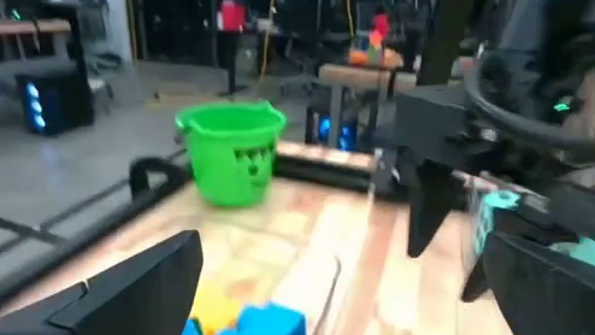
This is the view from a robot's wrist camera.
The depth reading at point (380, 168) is 0.73 metres.
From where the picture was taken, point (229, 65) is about 5.07 metres away.
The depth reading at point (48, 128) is 3.74 metres.
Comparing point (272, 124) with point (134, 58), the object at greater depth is point (134, 58).
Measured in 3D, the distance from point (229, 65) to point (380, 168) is 4.64 metres.
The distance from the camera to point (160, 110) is 4.61 metres.
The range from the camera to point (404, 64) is 2.15 metres.
